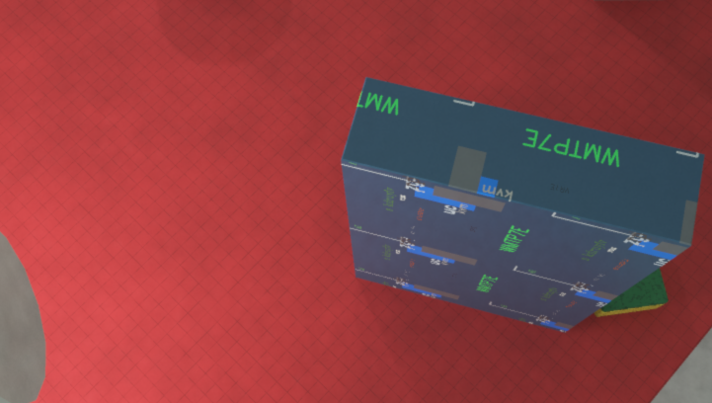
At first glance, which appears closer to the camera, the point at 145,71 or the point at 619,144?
the point at 619,144

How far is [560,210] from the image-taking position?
17.08 inches

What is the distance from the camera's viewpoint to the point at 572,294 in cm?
58.5

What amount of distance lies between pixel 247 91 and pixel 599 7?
0.389 m

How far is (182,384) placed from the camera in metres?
0.708

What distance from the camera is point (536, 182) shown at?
44.0cm

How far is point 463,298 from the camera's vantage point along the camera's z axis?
27.41 inches

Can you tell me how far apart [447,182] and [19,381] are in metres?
0.254

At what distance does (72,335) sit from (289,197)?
249 millimetres

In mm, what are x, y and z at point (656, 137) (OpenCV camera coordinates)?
(303, -64, 774)

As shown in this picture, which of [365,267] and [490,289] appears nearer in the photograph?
[490,289]

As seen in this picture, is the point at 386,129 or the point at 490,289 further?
the point at 490,289

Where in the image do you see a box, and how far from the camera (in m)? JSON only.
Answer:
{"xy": [509, 205], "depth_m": 0.444}

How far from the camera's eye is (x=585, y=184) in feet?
1.439

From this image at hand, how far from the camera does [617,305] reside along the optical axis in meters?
0.691

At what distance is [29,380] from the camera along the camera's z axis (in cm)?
39.6

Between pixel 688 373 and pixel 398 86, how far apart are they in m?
1.047

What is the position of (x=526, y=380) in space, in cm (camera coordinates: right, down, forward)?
(15.7, 16.5, 70.1)
